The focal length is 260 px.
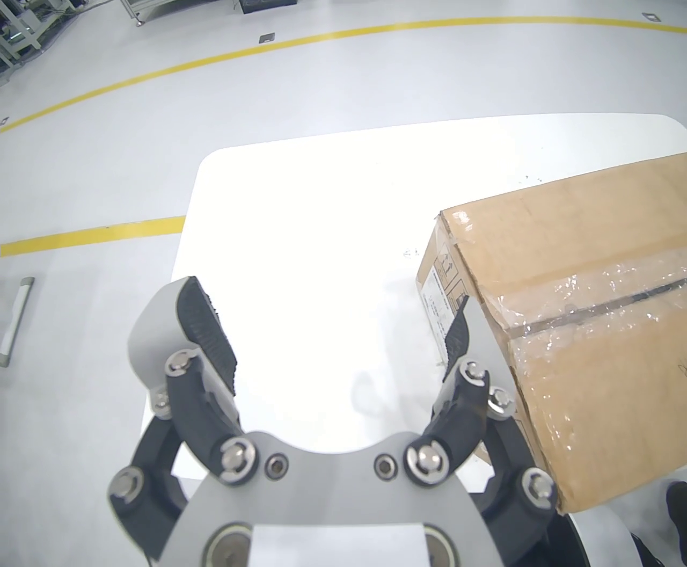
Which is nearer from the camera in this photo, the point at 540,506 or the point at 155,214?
the point at 540,506

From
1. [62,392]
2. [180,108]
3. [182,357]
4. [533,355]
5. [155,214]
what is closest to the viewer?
[182,357]

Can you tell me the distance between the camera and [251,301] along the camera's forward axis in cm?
40.7

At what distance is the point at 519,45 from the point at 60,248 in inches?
118.11

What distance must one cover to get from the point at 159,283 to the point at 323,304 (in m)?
1.13

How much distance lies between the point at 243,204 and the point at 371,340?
33.8cm

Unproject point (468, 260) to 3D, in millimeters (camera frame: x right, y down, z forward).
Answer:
(110, -21, 208)

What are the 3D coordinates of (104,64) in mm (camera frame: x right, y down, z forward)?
(-2005, -1927, 1989)

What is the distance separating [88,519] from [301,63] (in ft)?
8.42

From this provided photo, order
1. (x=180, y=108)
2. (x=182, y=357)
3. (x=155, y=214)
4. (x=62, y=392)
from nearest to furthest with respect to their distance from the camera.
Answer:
1. (x=182, y=357)
2. (x=62, y=392)
3. (x=155, y=214)
4. (x=180, y=108)

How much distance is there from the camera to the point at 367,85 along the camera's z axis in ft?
4.80

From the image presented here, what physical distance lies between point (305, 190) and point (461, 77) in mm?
1591

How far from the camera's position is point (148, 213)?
4.357ft

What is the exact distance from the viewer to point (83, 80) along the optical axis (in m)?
1.95

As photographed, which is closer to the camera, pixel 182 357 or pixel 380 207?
pixel 182 357

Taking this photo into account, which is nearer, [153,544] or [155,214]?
[153,544]

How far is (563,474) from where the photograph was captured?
0.15 metres

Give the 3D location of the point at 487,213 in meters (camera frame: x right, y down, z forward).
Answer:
(0.135, -0.064, 0.222)

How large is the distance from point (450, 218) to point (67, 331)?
1685 millimetres

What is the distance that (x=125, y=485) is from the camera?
0.202 ft

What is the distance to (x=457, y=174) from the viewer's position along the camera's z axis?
1.430 ft

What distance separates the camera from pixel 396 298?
0.38 m

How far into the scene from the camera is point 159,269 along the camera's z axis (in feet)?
3.95
